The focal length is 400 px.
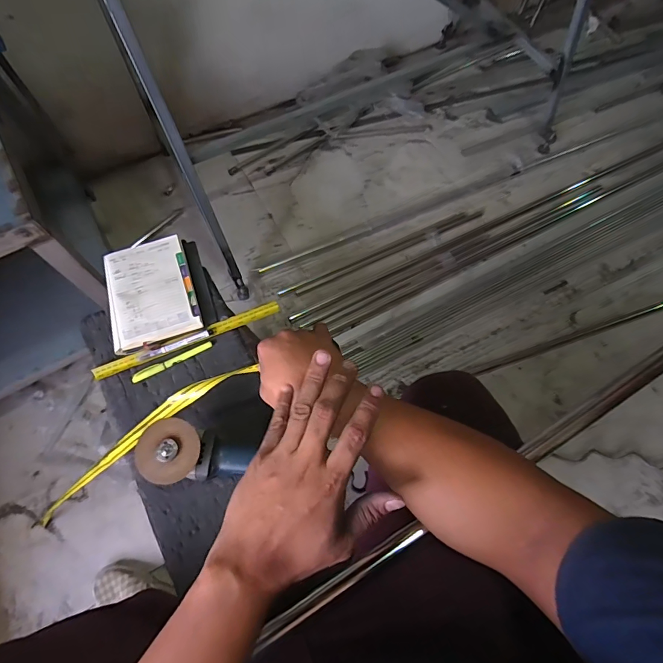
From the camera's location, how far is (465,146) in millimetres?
1428

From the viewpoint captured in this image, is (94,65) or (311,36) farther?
(311,36)

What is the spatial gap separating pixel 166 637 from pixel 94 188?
1343mm

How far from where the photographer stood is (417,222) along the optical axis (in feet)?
4.076

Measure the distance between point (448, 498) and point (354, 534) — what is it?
9.2 cm

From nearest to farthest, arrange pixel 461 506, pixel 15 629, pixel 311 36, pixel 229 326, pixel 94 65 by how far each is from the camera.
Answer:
pixel 461 506 → pixel 229 326 → pixel 15 629 → pixel 94 65 → pixel 311 36

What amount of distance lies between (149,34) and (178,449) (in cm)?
117.2

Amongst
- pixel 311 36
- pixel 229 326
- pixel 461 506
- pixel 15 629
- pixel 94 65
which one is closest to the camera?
pixel 461 506

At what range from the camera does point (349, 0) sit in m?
1.244

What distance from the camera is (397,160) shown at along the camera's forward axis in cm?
139.8

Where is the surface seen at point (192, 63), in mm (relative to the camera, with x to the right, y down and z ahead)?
(-422, -814, 1221)

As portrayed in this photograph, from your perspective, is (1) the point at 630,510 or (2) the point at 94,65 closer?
(1) the point at 630,510

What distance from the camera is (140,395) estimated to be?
68.8 cm

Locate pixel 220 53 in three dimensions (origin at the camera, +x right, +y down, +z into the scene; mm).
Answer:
(-344, -857, 1241)

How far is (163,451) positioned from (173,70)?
3.851 ft

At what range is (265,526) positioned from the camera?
32.1 centimetres

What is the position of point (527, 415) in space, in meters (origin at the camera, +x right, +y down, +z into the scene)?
(0.523, 0.224, 1.072)

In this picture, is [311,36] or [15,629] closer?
[15,629]

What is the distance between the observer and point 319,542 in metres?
0.325

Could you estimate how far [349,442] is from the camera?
1.099 feet

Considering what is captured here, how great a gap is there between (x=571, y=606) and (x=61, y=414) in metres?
1.152

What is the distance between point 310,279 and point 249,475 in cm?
98.7

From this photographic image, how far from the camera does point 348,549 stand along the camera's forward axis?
13.19 inches
